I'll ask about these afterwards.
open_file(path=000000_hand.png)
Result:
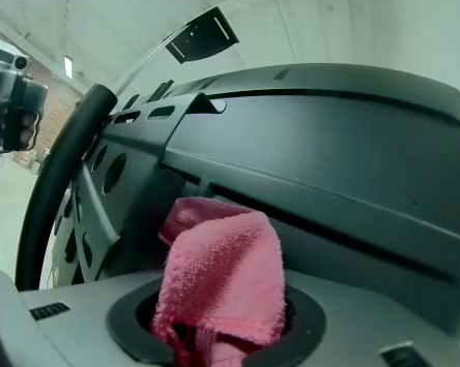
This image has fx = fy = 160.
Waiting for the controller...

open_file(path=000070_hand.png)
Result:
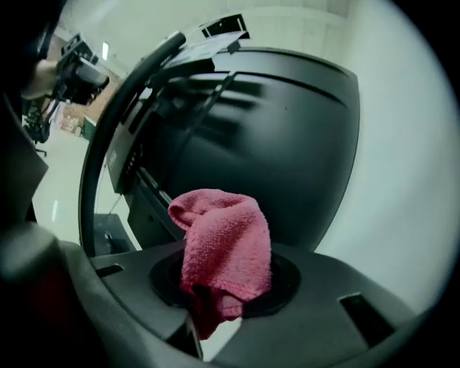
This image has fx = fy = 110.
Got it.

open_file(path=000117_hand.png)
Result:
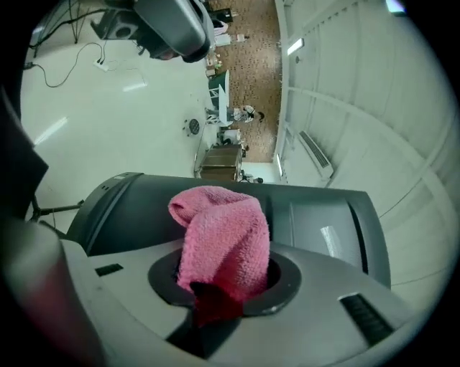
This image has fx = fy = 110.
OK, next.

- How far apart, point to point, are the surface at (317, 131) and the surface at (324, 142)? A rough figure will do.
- 0.4 m
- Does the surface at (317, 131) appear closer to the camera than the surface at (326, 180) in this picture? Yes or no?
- no
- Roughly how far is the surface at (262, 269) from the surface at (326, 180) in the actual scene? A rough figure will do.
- 2.2 m
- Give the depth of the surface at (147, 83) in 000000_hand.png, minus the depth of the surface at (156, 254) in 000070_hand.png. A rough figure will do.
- 2.3 m
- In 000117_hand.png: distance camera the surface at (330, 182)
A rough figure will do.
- 1.5 m
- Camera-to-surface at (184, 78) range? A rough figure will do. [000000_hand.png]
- 2.0 m
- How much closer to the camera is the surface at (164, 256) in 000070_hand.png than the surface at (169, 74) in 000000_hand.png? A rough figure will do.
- 1.9 m
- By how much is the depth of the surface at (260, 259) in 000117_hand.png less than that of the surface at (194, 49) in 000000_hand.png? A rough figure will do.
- 0.3 m
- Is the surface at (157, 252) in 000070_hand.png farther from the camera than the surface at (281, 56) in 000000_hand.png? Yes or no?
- no
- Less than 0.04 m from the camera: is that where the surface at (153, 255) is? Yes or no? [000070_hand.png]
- no
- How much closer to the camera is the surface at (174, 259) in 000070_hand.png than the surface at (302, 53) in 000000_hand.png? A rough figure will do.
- 1.0 m
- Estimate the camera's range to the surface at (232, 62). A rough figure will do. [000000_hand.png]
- 1.5 m
